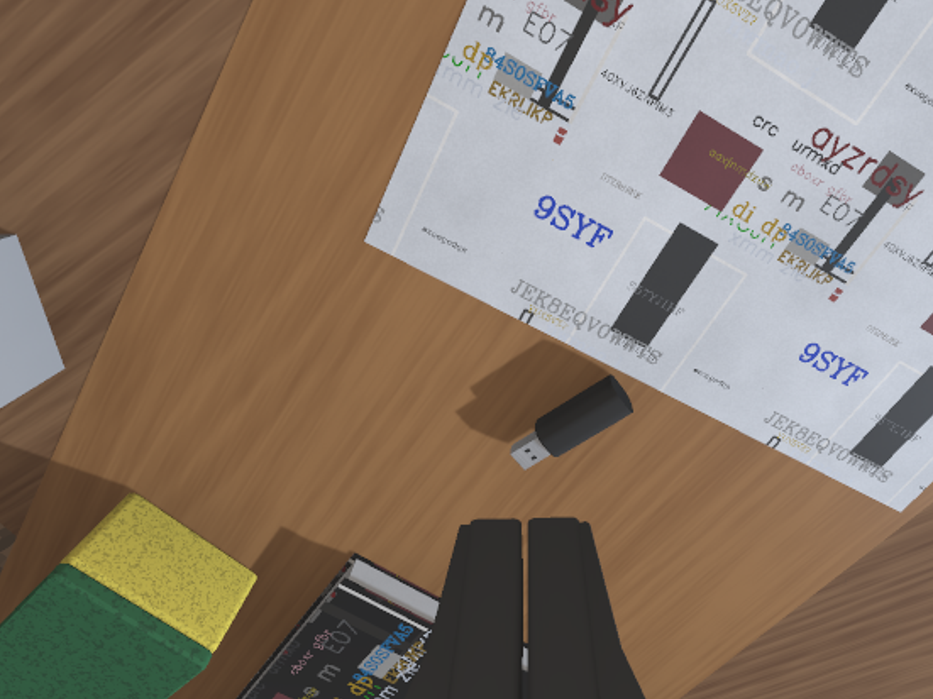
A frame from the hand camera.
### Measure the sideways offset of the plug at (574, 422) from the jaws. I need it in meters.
0.015 meters right

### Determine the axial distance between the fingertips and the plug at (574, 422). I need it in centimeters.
7.8 centimeters

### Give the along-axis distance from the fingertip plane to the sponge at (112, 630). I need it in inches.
2.2 inches

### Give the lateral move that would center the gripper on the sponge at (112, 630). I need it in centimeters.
13.5 centimeters left

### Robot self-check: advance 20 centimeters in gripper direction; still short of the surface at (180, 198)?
no

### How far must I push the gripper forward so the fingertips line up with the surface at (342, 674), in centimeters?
8.2 centimeters

